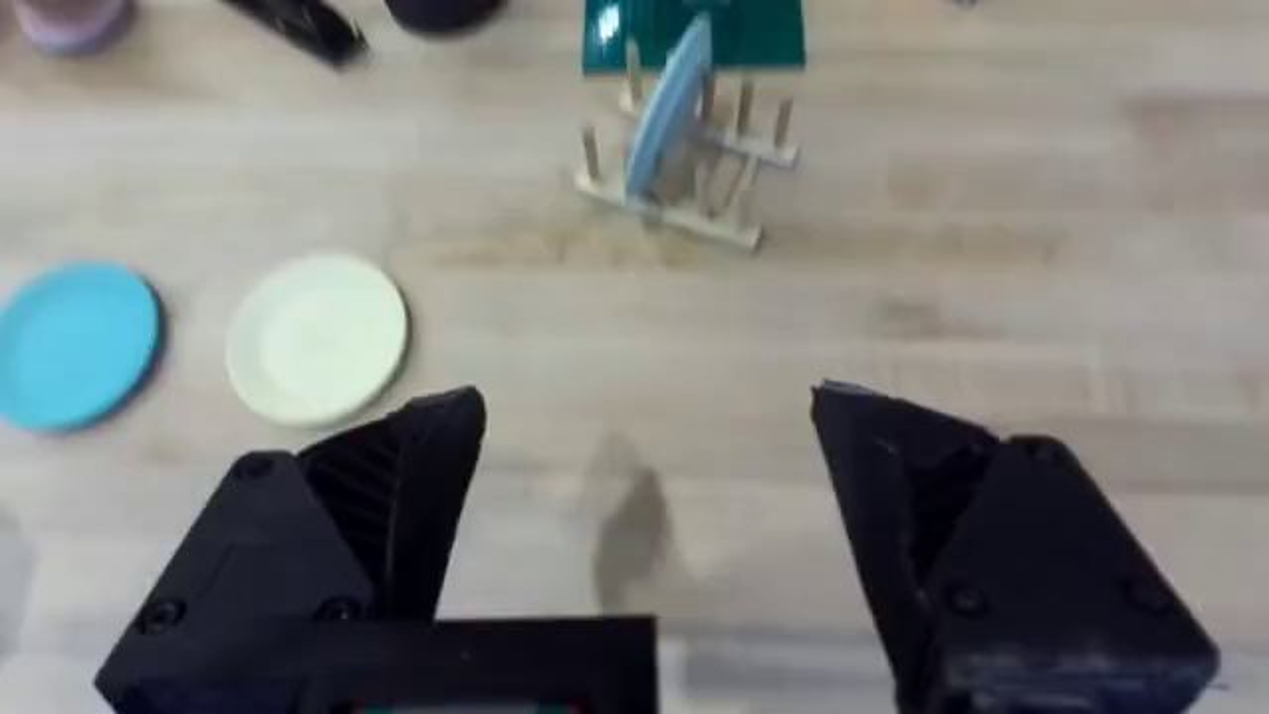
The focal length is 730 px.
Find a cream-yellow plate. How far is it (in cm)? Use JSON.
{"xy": [320, 336], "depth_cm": 46.1}
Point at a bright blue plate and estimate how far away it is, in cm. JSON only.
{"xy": [78, 344], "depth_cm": 46.7}
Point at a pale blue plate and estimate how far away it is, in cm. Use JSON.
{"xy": [669, 108], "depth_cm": 38.7}
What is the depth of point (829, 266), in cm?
46.6
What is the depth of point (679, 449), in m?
0.432
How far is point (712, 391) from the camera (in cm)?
44.2
